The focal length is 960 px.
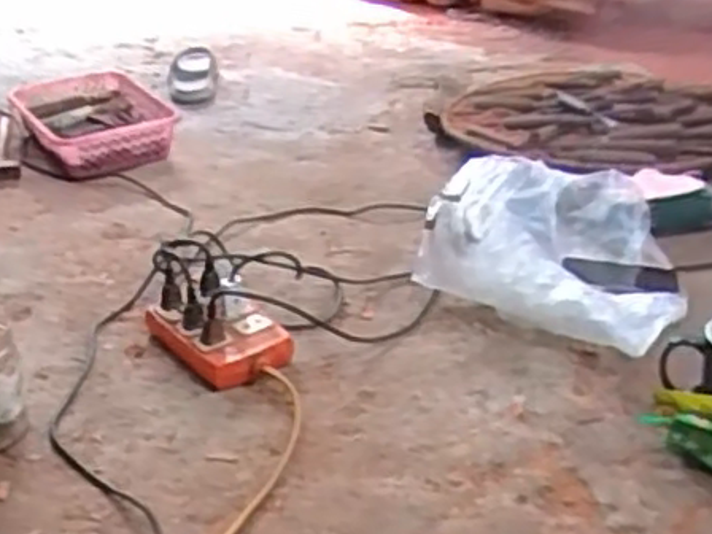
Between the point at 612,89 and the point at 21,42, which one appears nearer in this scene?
the point at 612,89

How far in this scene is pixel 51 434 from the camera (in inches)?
37.21

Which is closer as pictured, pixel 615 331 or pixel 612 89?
pixel 615 331

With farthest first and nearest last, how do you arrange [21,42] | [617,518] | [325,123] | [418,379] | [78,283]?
[21,42] → [325,123] → [78,283] → [418,379] → [617,518]

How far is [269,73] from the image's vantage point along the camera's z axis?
1879 millimetres

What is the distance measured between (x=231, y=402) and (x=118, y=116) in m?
0.732

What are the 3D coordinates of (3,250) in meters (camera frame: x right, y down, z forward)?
(-0.478, -0.022, 1.282)

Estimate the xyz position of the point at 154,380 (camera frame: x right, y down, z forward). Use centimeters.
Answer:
(-22.0, 12.4, 105.0)

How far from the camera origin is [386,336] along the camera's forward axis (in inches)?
44.09

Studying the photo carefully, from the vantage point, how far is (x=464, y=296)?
1.167 metres

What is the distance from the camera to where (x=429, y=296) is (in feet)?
3.859

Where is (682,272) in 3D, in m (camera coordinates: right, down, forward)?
(0.395, 0.005, 1.189)

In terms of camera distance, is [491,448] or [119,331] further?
[119,331]

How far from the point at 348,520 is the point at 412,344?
28.7cm

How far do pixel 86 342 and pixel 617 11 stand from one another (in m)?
1.594

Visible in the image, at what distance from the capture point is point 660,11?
2.250 meters

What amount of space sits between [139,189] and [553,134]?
2.090 ft

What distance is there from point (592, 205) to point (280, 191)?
478 mm

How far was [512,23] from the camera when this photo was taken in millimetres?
2239

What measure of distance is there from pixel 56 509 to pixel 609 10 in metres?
1.717

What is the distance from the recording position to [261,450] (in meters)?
0.943

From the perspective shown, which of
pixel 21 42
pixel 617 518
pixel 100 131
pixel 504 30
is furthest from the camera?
pixel 504 30

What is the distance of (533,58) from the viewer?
2138mm
